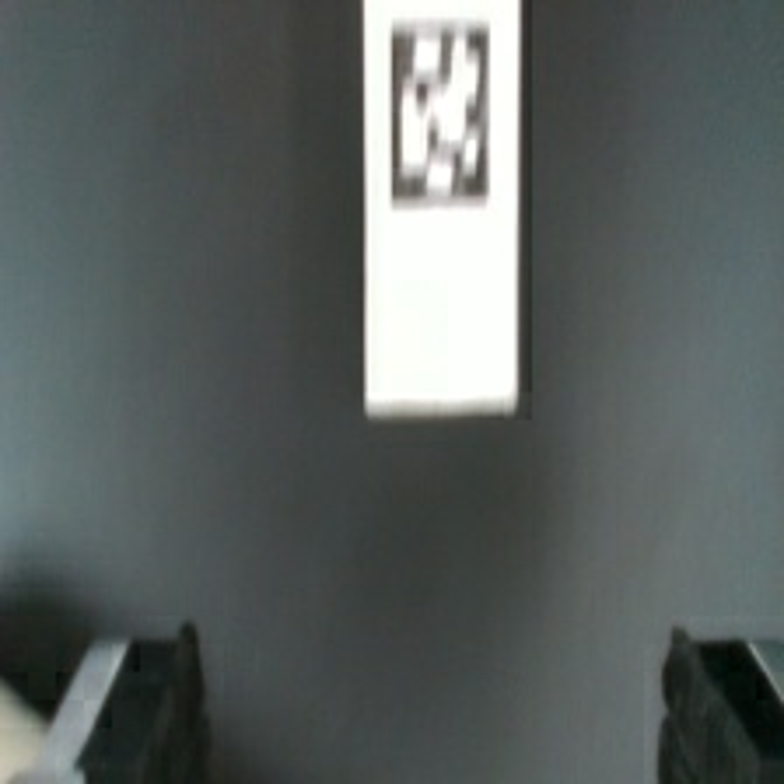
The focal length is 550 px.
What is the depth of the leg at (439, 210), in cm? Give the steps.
True size ≈ 3.0 cm
Edge pixels: (365, 210), (519, 210)
Size in the image = 519 − 365 = 154 px
Distance = focal length × true size / size in the image = 550 × 3.0 / 154 = 10.7 cm
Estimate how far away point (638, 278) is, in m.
0.142
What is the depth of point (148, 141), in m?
0.138
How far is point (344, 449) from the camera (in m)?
0.140
